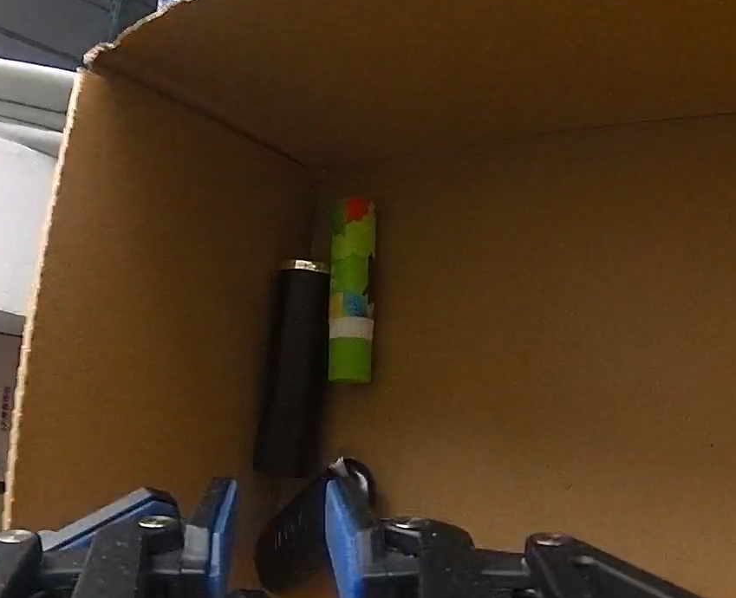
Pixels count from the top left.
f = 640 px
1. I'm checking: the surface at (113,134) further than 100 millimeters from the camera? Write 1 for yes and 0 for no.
1
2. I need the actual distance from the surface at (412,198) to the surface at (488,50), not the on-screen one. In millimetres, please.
92 millimeters
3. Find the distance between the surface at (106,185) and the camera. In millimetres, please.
233 millimeters
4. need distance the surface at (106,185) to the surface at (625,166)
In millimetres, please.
193 millimeters
